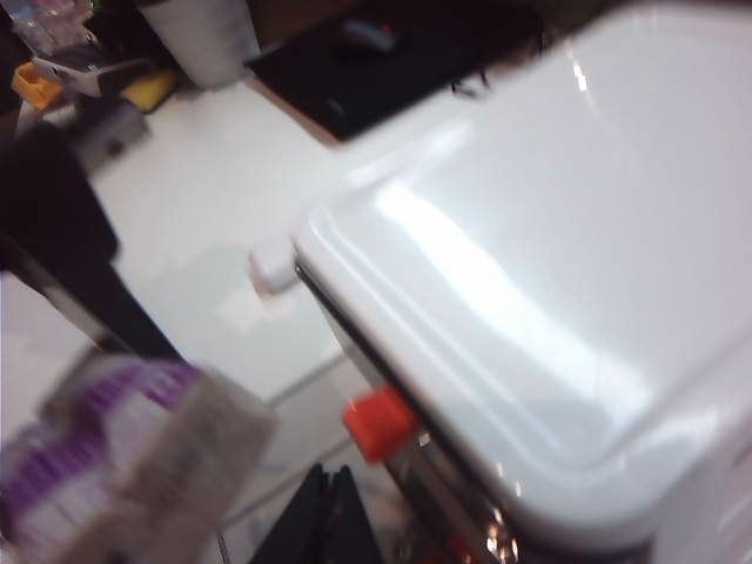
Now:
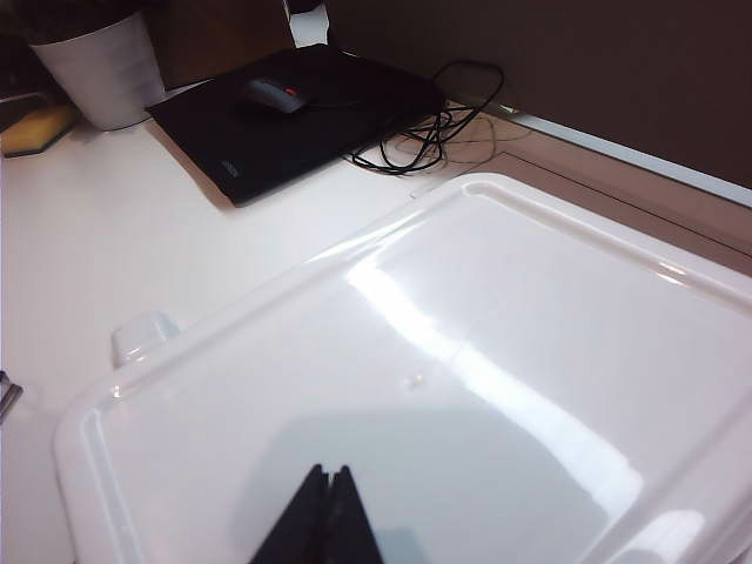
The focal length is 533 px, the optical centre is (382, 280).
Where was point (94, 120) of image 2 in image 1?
[197, 79]
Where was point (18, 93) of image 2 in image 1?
[125, 60]
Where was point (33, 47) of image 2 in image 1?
[141, 9]
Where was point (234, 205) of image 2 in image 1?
[339, 140]
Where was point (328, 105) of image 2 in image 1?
[423, 39]
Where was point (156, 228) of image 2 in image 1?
[270, 166]
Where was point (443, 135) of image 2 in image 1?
hidden
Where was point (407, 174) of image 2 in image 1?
hidden
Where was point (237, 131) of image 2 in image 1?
[336, 73]
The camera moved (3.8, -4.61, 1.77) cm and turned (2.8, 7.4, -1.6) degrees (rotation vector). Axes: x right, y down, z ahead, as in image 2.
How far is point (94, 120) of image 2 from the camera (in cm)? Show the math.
In image 1: (197, 79)
Lens distortion: small
Corrected for the turn = (197, 79) rotated by (-2.8, -7.4, 1.6) degrees = (126, 92)
Parallax in x = 126 - 94 = 32 px
Pixels from centre = 126 - 382 = -256 px
Depth = (focal length * move right - pixels from centre * move ahead) / parallax = (533 * 3.8 - (-256) * 1.77) / 32 = (2025.4 - (-453.12)) / 32 = 2478.52 / 32 = 77.5 cm
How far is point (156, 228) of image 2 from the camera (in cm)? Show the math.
In image 1: (270, 166)
Lens distortion: small
Corrected for the turn = (270, 166) rotated by (-2.8, -7.4, 1.6) degrees = (200, 185)
Parallax in x = 200 - 156 = 44 px
Pixels from centre = 200 - 382 = -182 px
Depth = (focal length * move right - pixels from centre * move ahead) / parallax = (533 * 3.8 - (-182) * 1.77) / 44 = (2025.4 - (-322.14)) / 44 = 2347.54 / 44 = 53.4 cm
